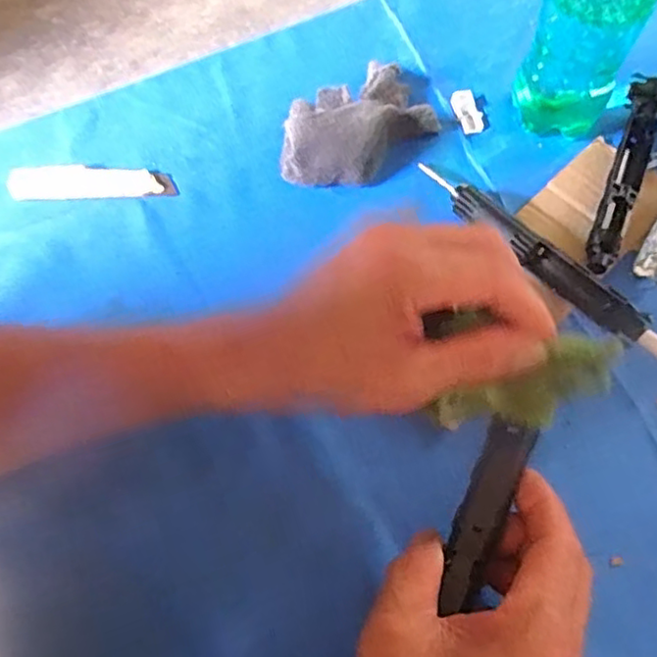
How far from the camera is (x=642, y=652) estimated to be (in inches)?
11.60

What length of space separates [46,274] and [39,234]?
0.099 feet

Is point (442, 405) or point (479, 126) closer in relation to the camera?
point (442, 405)

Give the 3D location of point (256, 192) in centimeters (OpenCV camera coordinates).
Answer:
(-4.8, -9.1, 42.2)

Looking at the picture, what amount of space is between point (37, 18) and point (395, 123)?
1.352m

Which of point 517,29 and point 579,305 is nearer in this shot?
point 579,305

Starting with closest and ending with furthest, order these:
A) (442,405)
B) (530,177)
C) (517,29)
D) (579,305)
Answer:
(442,405) → (579,305) → (530,177) → (517,29)

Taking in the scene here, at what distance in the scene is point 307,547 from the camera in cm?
31.9

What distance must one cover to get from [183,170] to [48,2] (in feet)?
4.306

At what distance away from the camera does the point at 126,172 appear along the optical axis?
0.421 m

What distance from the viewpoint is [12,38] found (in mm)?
1409

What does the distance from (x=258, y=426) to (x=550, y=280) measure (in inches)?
7.63

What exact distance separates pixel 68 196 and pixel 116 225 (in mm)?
40

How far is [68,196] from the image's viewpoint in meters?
0.416

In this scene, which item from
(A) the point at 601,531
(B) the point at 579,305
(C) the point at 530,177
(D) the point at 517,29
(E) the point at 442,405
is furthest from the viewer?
(D) the point at 517,29

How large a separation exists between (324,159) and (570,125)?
0.173 m

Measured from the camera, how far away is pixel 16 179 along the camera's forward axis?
1.365 feet

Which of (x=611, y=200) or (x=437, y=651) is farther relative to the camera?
(x=611, y=200)

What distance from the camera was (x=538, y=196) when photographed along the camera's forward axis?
1.343 feet

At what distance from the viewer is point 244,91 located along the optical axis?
0.456 meters

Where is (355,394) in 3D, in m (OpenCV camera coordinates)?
(0.012, 0.029, 0.274)

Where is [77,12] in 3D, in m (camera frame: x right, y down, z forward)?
(-0.561, -0.709, 1.423)

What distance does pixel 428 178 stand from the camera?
0.410m
